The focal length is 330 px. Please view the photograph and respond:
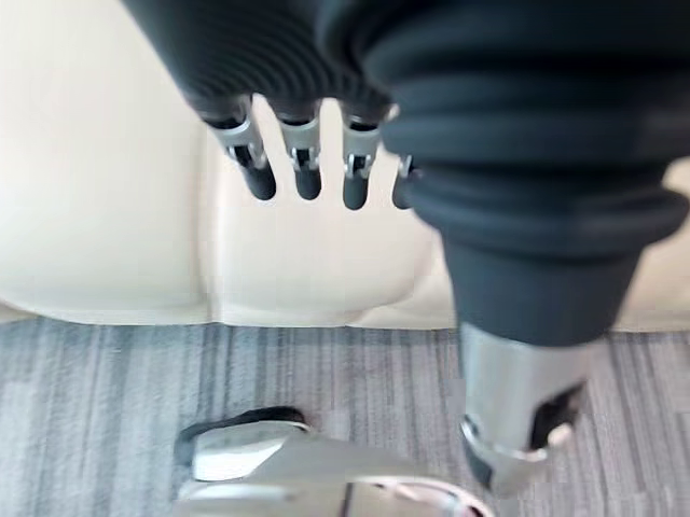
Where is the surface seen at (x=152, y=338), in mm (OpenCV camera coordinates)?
(-340, 120, 554)

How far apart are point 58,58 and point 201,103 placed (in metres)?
0.229

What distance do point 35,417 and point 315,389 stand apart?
42.0cm

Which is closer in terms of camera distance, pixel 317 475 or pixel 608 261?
pixel 608 261

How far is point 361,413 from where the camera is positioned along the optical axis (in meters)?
0.616

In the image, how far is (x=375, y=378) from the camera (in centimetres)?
63.9

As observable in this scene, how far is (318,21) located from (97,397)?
2.135ft

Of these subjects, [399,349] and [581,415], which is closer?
[399,349]

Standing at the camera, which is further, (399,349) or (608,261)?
(399,349)

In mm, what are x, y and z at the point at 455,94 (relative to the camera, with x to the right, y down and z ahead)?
(15, -25, 47)

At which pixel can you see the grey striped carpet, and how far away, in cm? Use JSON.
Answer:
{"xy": [87, 367], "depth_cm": 51.7}

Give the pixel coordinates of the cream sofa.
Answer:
(109, 215)

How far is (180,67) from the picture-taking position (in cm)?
7.2

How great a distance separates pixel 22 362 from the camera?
1.615 feet

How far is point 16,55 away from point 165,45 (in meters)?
0.257

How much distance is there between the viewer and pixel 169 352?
0.555 m

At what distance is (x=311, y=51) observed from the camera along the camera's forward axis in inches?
2.47

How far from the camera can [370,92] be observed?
0.075 metres

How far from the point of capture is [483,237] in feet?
0.173
